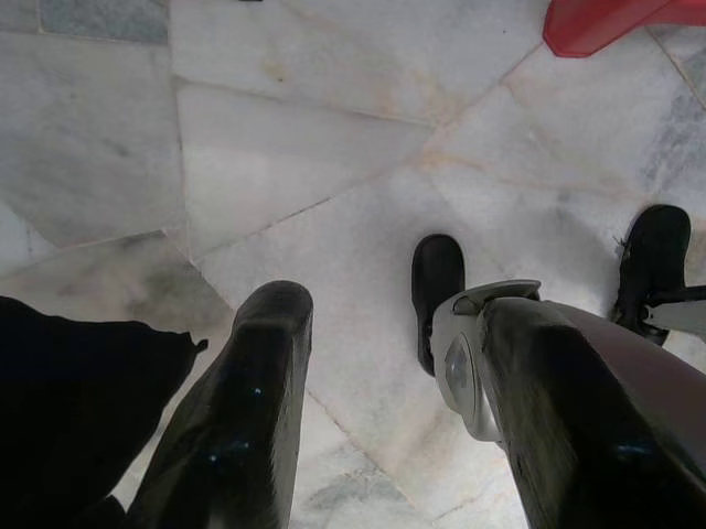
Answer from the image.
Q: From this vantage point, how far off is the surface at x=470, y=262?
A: Somewhere near 632 mm.
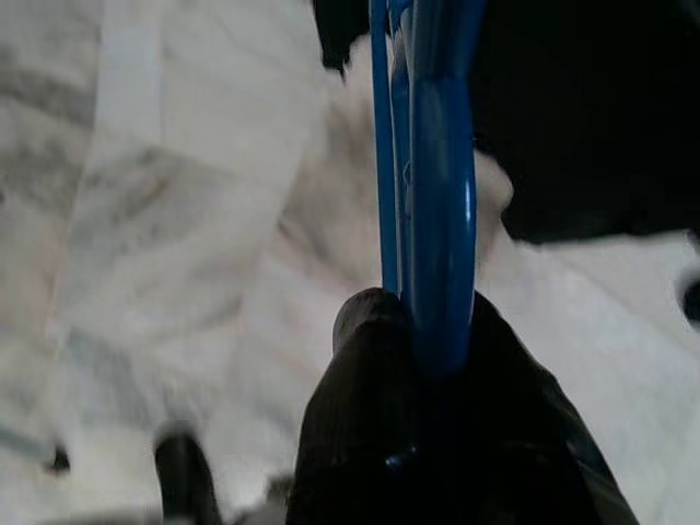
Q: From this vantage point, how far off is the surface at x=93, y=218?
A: Somewhere near 728 mm.
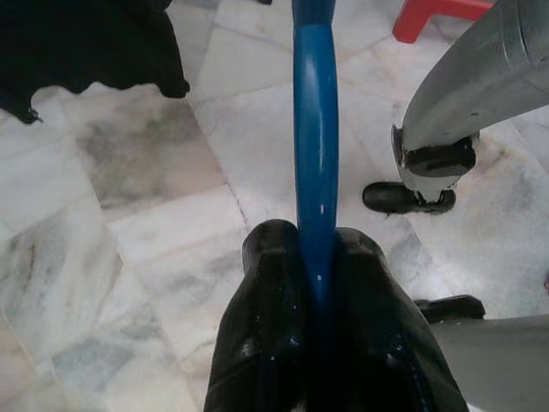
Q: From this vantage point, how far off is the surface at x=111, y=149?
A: Somewhere near 888 mm.
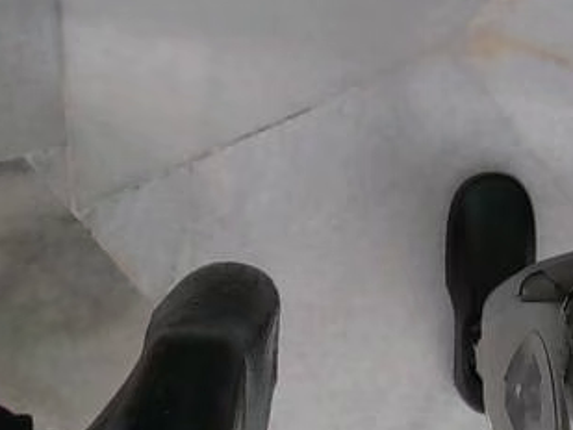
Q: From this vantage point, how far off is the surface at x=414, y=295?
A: Somewhere near 630 mm.
